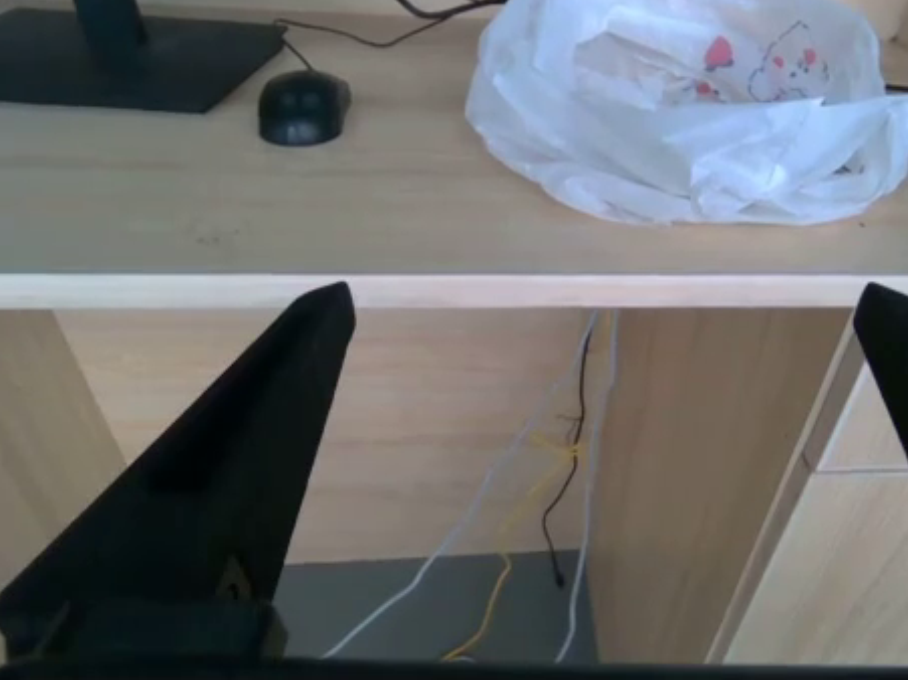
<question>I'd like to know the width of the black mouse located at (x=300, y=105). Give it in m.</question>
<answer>Approx. 0.053 m.</answer>
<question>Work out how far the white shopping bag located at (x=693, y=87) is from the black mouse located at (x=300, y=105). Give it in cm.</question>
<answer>Approx. 29.9 cm.</answer>
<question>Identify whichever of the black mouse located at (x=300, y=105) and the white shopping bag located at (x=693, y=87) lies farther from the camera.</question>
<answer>The white shopping bag.</answer>
